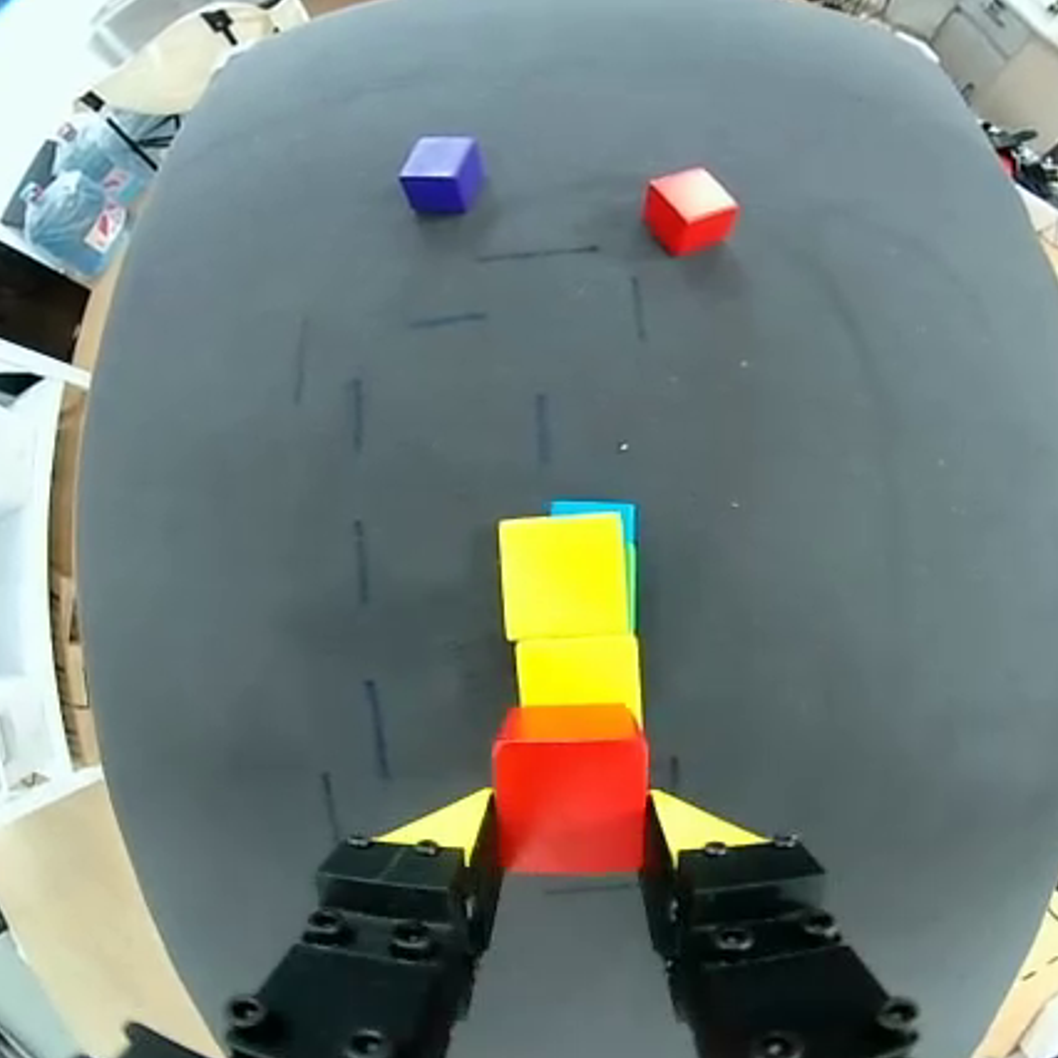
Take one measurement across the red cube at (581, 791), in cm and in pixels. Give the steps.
Real span: about 3.1 cm
Edge pixels: (492, 791), (649, 791)
Apparent span = 649 - 492 = 157 px
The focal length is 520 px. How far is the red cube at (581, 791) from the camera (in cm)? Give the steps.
Depth = focal length * real span / apparent span = 520 * 3.1 / 157 = 10.3 cm
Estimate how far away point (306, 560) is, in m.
0.216
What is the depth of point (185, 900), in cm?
22.6
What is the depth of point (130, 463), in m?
0.214
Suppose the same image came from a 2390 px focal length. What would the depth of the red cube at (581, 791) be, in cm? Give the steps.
Depth = focal length * real span / apparent span = 2390 * 3.1 / 157 = 47.2 cm
